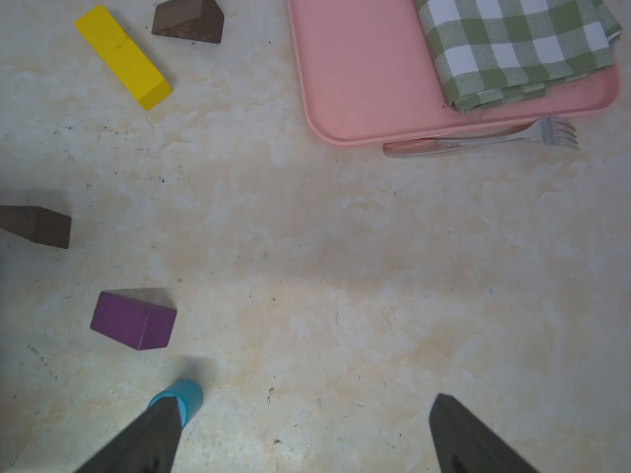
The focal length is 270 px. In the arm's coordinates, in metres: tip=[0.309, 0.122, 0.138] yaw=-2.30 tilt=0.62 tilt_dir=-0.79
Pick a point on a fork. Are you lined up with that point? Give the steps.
Fork: at (553, 132)
Going straight down, the gripper lands at: (302, 341)
Offset right in the picture ≈ 0.228 m
Offset up in the picture ≈ 0.176 m
Picture right, in the arm's axes = (cos(yaw), sin(yaw)) = (cos(-2.30), sin(-2.30)) = (-0.666, -0.746)
Picture up, in the arm's axes = (-sin(yaw), cos(yaw)) = (0.746, -0.666)
Move = offset right · picture right + offset up · picture up = 0.228 · (-0.666, -0.746) + 0.176 · (0.746, -0.666) = (-0.021, -0.287) m
Target = tip + move = (0.309, 0.122) + (-0.021, -0.287) = (0.288, -0.165) m
Length of the move = √((-0.021)² + (-0.287)²) = 0.288 m
Lined up (within 0.02 m)? 0.288 ≥ 0.02, so no
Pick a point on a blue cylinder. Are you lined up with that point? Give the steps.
Blue cylinder: at (185, 390)
Going straight down, the gripper lands at: (302, 341)
Offset right in the picture ≈ -0.088 m
Offset up in the picture ≈ -0.030 m
Picture right, in the arm's axes = (cos(yaw), sin(yaw)) = (cos(-2.30), sin(-2.30)) = (-0.666, -0.746)
Picture up, in the arm's axes = (-sin(yaw), cos(yaw)) = (0.746, -0.666)
Move = offset right · picture right + offset up · picture up = -0.088 · (-0.666, -0.746) + (-0.030) · (0.746, -0.666) = (0.036, 0.086) m
Target = tip + move = (0.309, 0.122) + (0.036, 0.086) = (0.345, 0.208) m
Length of the move = √(0.036² + 0.086²) = 0.093 m
Lined up (within 0.02 m)? 0.093 ≥ 0.02, so no
